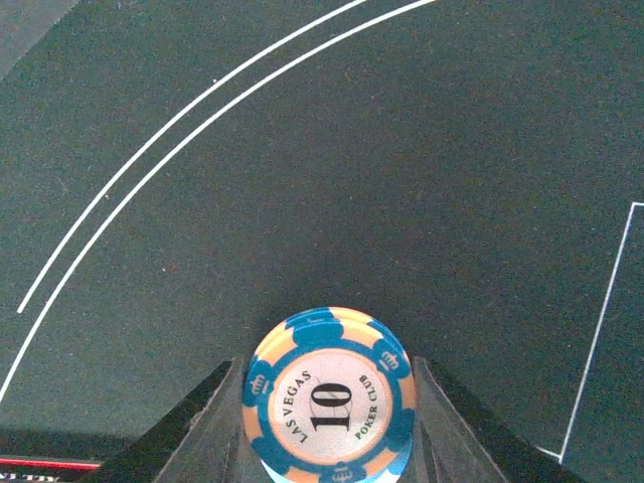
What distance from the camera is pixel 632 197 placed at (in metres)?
0.096

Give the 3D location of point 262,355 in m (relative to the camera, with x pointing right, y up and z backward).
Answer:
(-0.012, -0.025, -0.087)

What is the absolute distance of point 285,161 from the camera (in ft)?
0.341

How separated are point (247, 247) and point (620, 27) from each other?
0.110 meters

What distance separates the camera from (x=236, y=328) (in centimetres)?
10.4

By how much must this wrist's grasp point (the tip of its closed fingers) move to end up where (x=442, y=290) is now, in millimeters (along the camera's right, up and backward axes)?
(29, 21, -4)

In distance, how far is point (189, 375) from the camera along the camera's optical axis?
105mm

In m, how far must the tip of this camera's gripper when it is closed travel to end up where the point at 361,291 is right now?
0.023

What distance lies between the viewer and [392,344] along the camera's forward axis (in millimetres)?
88

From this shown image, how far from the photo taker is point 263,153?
10.5cm

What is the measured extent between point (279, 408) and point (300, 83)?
8.1cm

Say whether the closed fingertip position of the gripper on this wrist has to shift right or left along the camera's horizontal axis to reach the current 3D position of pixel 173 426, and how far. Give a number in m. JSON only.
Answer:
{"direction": "left", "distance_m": 0.025}

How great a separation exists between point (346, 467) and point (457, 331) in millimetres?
42

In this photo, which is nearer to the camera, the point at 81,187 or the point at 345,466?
the point at 345,466

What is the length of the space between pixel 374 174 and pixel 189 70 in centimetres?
5.8

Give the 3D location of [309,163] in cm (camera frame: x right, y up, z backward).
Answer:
(-0.2, 2.1, -10.4)

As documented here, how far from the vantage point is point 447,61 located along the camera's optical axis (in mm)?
101

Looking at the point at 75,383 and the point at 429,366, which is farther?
the point at 75,383

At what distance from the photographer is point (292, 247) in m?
0.103

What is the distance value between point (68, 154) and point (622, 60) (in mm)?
148

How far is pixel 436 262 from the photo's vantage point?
10.0 centimetres

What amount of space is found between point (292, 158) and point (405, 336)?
2.14 inches

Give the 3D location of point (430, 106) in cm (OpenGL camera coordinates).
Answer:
(2.9, 3.5, -10.1)

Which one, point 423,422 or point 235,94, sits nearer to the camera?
point 423,422

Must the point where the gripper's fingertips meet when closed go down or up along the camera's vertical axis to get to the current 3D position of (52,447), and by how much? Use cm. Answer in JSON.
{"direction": "down", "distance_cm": 2.3}
